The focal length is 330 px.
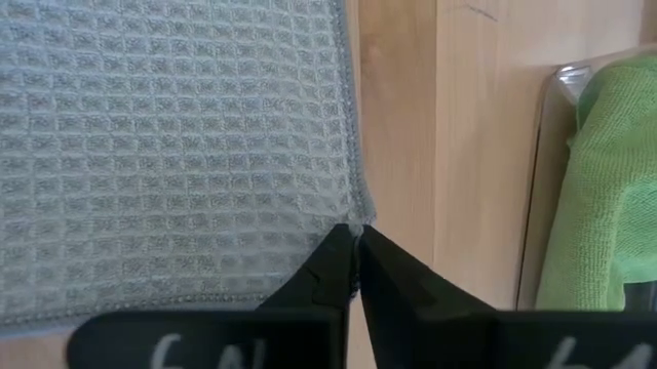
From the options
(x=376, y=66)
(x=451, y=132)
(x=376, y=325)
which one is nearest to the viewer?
(x=376, y=325)

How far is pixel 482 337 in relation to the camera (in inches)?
1.41

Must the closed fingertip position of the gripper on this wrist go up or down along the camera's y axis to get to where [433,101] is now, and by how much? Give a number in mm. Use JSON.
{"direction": "up", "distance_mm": 63}

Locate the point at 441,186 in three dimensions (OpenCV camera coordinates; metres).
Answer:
(0.064, 0.001, 0.192)

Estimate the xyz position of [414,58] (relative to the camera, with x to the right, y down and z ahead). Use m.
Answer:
(0.043, -0.064, 0.170)

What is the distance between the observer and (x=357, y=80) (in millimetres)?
158

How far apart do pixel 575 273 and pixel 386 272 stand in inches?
8.01

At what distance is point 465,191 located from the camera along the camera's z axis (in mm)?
201

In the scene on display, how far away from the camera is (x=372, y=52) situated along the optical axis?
15.8 centimetres

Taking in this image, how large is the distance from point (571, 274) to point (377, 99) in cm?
17.3

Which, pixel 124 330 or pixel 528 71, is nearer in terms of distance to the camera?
pixel 124 330

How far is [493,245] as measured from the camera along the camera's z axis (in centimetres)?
22.2

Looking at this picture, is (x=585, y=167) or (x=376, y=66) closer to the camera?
(x=376, y=66)

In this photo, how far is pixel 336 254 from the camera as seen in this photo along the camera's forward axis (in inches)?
3.10

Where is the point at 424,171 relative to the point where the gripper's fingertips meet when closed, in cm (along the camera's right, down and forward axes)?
(4.1, -2.5, 7.5)

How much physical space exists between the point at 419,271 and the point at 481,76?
16.1 cm

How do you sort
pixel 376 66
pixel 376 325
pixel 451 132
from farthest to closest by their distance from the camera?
pixel 451 132 → pixel 376 66 → pixel 376 325

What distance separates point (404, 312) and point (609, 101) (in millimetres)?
218

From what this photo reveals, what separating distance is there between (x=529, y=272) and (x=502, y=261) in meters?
0.03

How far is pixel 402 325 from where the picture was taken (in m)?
0.06

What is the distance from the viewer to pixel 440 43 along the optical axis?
175mm

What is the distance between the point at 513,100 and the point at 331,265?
0.19 meters

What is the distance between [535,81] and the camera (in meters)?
0.21

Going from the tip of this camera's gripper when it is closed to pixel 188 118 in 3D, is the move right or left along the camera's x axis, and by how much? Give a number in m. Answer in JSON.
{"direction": "left", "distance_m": 0.060}

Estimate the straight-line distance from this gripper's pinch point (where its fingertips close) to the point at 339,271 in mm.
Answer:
40

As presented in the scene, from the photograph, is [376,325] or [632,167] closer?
[376,325]

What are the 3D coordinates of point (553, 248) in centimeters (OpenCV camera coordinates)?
(15.3, 4.4, 22.7)
